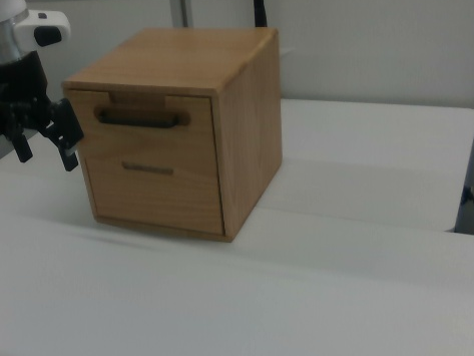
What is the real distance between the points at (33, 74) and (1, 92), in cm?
4.7
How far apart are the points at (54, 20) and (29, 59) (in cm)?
6.0
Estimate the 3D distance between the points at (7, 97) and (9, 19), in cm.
10.0
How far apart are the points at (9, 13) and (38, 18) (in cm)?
4.0
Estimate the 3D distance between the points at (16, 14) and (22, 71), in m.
0.069
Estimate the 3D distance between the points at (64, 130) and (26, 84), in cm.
7.4
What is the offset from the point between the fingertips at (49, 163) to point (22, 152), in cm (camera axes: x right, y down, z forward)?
-4.2, -1.7, 1.0
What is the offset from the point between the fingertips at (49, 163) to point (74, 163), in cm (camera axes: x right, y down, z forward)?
4.3, 0.4, -3.7
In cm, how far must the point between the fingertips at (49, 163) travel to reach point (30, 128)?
6.5
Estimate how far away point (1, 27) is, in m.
0.723
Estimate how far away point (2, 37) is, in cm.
73.0
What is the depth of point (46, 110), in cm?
80.2
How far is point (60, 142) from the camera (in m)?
0.819
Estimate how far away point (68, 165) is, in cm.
84.6
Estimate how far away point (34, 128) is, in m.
0.832
